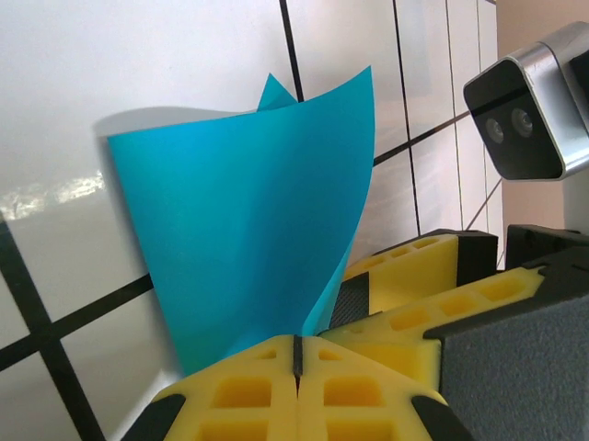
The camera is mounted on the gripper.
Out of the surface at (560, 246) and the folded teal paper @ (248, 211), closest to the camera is the folded teal paper @ (248, 211).
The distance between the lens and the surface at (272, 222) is 9 centimetres.
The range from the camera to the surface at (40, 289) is 7 centimetres.
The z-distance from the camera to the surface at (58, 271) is 7 centimetres.
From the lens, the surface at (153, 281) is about 9 centimetres away.
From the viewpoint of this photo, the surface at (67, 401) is 8 centimetres away.
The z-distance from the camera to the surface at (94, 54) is 8 centimetres.
